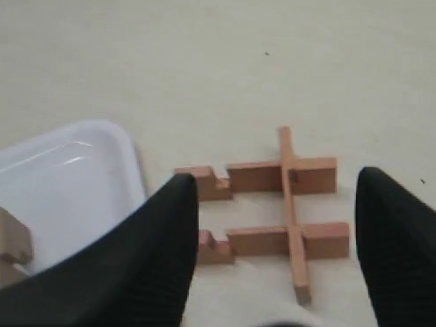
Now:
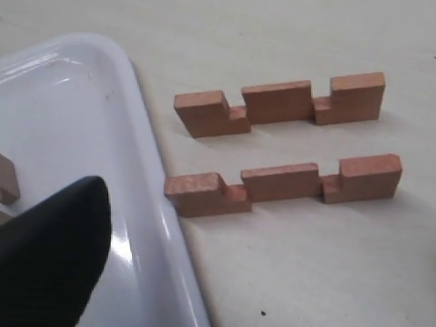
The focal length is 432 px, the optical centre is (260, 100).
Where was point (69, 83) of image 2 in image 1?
[79, 161]
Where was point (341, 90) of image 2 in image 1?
[305, 169]
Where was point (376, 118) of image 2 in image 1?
[334, 191]
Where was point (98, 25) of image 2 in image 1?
[105, 111]
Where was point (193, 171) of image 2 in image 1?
hidden
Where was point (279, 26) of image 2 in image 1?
[256, 114]
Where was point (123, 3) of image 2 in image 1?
[127, 94]
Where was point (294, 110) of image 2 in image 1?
[267, 183]
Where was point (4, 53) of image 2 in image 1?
[23, 135]
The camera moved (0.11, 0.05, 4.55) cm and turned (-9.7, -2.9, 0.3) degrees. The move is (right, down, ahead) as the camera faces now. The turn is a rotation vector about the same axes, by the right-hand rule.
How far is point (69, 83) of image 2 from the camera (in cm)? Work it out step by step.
In image 1: (79, 161)
Lens distortion: small
With the camera's turn undone = (79, 161) rotated by (9.7, 2.9, -0.3) degrees = (106, 88)
Shift in x = 106 - 69 = 37 px
Pixels from centre = 106 - 260 = -154 px
Depth = (focal length · move right - pixels from centre · move ahead) / shift = (432 · 0.11 - (-154) · 4.55) / 37 = (47.52 - (-700.7)) / 37 = 748.22 / 37 = 20.2 cm
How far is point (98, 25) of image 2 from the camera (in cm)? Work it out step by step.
In image 1: (105, 111)
Lens distortion: small
With the camera's turn undone = (105, 111) rotated by (9.7, 2.9, -0.3) degrees = (128, 39)
Shift in x = 128 - 98 = 30 px
Pixels from centre = 128 - 260 = -132 px
Depth = (focal length · move right - pixels from centre · move ahead) / shift = (432 · 0.11 - (-132) · 4.55) / 30 = (47.52 - (-600.6)) / 30 = 648.12 / 30 = 21.6 cm
